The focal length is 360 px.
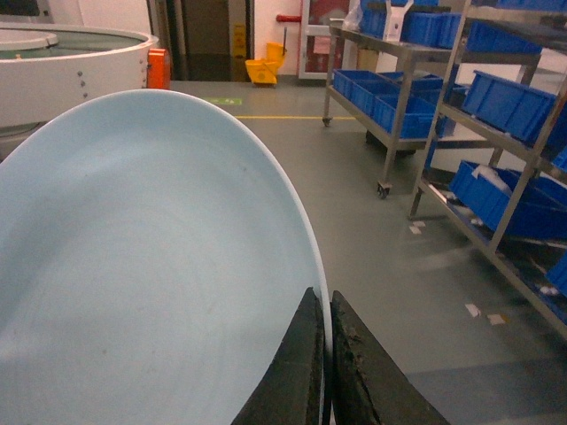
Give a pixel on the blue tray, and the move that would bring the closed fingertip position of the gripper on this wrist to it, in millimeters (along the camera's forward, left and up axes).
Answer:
[507, 108], offset (1315, -871, 472)

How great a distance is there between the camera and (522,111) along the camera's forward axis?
134.3 centimetres

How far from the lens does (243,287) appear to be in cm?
11.8

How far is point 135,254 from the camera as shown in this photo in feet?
0.448

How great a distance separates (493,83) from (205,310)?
175.5cm

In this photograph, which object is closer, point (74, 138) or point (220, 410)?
point (220, 410)

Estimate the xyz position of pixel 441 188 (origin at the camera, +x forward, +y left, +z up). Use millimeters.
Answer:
(2025, -877, 182)

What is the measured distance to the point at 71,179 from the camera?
149 millimetres

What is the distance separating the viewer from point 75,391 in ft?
0.414

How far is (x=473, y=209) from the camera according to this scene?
1.692 meters

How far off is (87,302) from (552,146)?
1.452 metres

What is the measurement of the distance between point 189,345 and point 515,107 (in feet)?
5.354

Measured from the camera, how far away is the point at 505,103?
1424 mm

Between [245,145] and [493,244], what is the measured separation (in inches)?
61.80

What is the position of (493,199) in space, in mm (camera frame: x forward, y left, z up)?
(1583, -918, 91)

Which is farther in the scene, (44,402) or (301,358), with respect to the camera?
(44,402)

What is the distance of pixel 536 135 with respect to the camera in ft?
4.296
